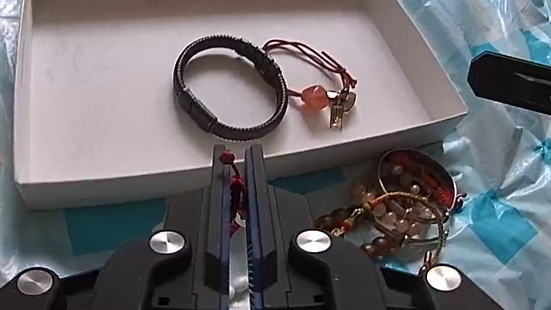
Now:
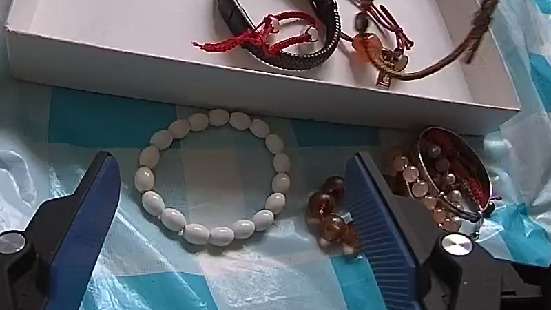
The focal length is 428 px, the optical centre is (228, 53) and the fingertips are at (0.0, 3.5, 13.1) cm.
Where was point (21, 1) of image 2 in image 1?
[18, 152]
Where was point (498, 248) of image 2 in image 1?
[470, 239]
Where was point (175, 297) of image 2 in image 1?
out of view
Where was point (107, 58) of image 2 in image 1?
[100, 185]
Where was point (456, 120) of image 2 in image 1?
[410, 139]
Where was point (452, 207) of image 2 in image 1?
[416, 217]
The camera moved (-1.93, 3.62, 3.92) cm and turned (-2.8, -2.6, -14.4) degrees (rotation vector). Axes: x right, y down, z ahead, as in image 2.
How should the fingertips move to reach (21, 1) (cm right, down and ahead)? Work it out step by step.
Same point in image 1: (18, 152)
Lens distortion: too large to triangulate
Estimated depth ≈ 16.8 cm
Right of the camera ≈ -9.0 cm
Down from the camera ≈ -2.3 cm
From the fingertips = (right, down, depth) - fingertips = (-9.0, -2.3, 16.8) - (0.0, 3.5, 13.1) = (-9.0, -5.8, 3.7) cm
Between the fingers? no
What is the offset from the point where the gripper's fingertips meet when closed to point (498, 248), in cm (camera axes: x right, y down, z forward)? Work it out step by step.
Same point in image 1: (470, 239)
Lens distortion: too large to triangulate
Estimated depth ≈ 18.8 cm
Right of the camera ≈ 15.3 cm
Down from the camera ≈ 11.1 cm
From the fingertips = (right, down, depth) - fingertips = (15.3, 11.1, 18.8) - (0.0, 3.5, 13.1) = (15.3, 7.6, 5.7) cm
Between the fingers? no
